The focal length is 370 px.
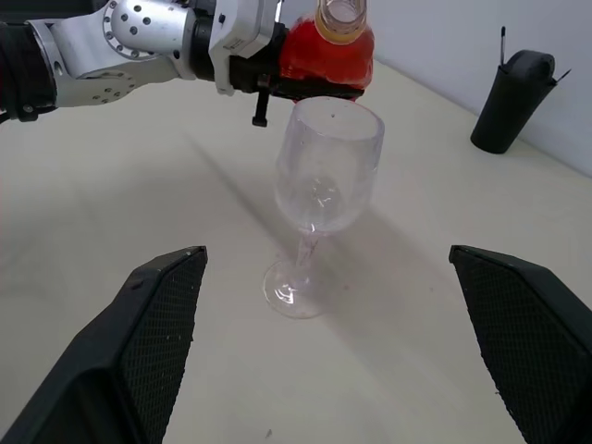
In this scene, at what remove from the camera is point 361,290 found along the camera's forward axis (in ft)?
1.132

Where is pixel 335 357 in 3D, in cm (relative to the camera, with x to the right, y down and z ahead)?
(3.7, 10.6, 29.4)

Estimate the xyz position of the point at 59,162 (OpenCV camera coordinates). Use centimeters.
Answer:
(-26.8, -7.4, 42.1)

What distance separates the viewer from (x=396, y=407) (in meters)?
0.271

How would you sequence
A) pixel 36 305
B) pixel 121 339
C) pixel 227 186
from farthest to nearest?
pixel 227 186 → pixel 36 305 → pixel 121 339

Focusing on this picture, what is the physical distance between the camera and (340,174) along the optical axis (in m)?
0.225

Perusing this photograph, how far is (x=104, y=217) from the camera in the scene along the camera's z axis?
0.369 meters

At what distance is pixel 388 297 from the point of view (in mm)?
344

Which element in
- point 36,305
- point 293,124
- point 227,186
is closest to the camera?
point 293,124

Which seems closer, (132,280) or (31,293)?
(132,280)

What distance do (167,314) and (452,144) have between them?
0.594 meters

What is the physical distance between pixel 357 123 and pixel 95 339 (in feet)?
0.666

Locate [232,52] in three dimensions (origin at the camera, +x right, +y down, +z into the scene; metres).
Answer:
(-0.039, -0.118, 0.246)

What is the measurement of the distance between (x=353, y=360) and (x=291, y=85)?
0.223 meters

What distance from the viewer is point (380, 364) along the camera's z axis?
0.294m

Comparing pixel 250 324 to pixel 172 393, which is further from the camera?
pixel 250 324

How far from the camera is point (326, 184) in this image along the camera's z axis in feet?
0.751

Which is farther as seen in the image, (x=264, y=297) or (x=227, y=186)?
(x=227, y=186)

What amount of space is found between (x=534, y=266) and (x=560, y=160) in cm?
64.7

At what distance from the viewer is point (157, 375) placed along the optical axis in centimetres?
7.1

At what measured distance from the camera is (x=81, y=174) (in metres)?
0.412

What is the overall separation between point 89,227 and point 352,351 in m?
0.276

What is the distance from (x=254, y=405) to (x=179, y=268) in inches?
8.28
